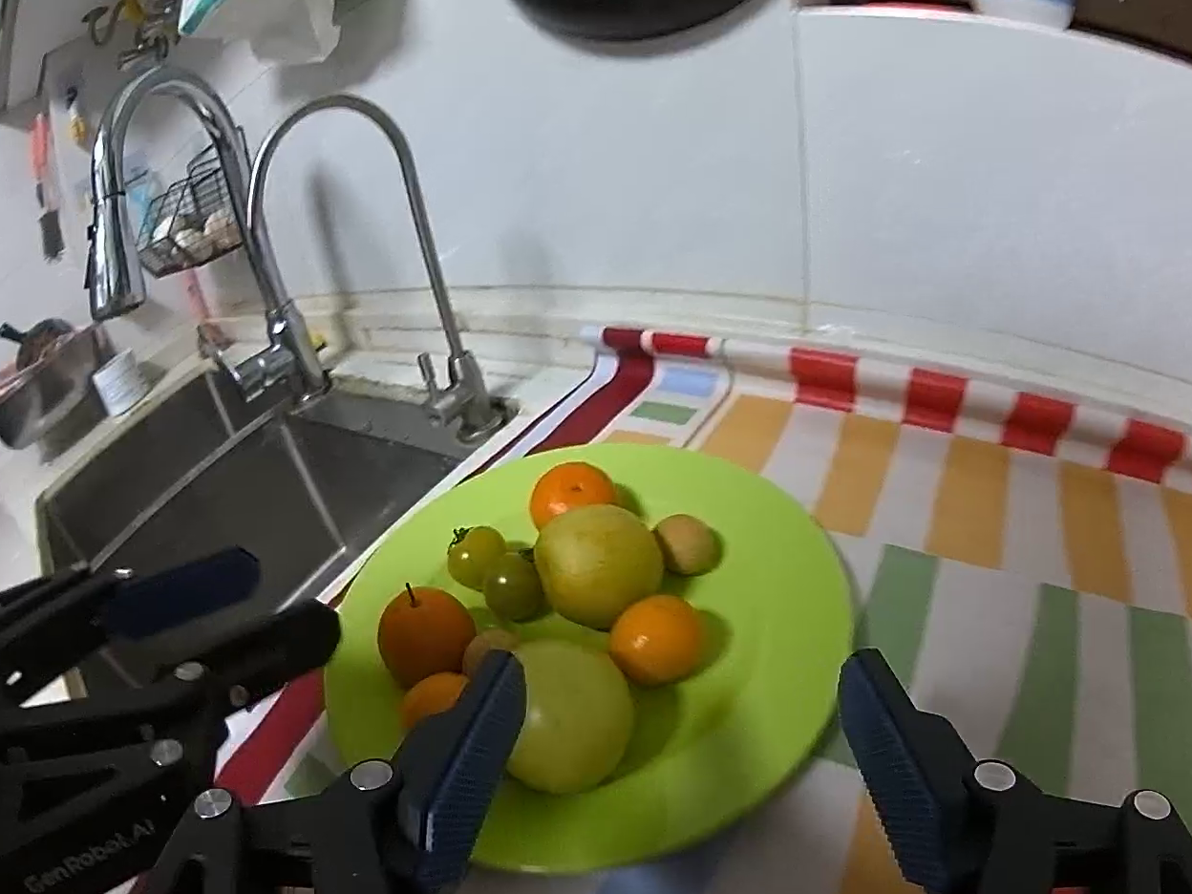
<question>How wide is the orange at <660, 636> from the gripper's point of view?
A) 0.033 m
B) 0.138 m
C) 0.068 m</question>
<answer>A</answer>
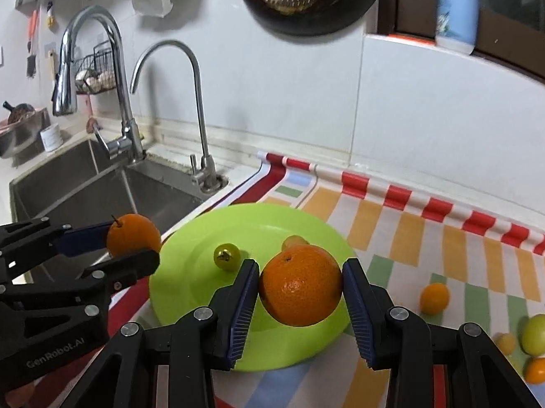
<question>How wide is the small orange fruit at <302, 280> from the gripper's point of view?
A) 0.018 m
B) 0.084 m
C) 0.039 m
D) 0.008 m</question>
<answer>C</answer>
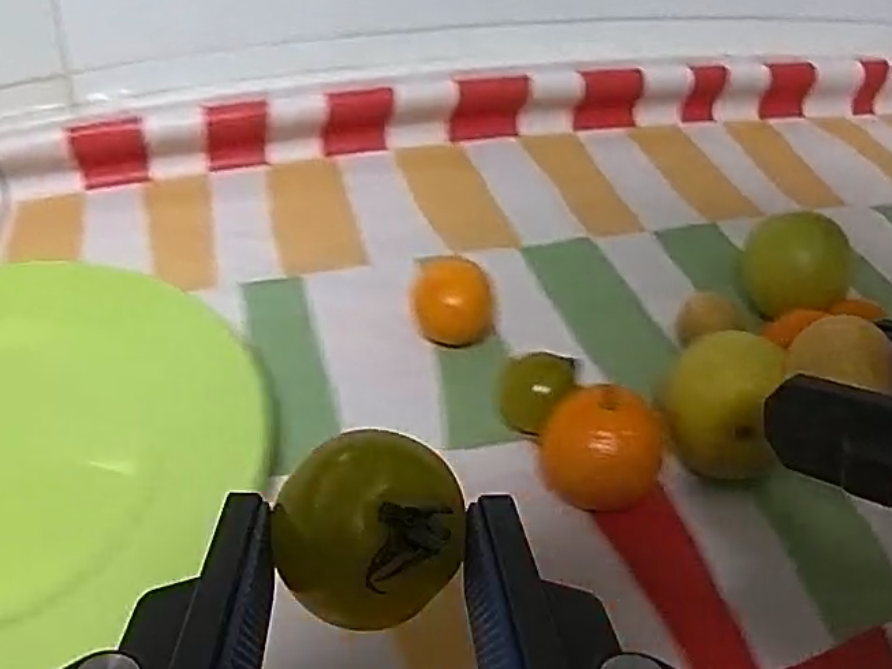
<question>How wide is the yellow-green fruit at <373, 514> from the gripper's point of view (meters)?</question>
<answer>0.029 m</answer>
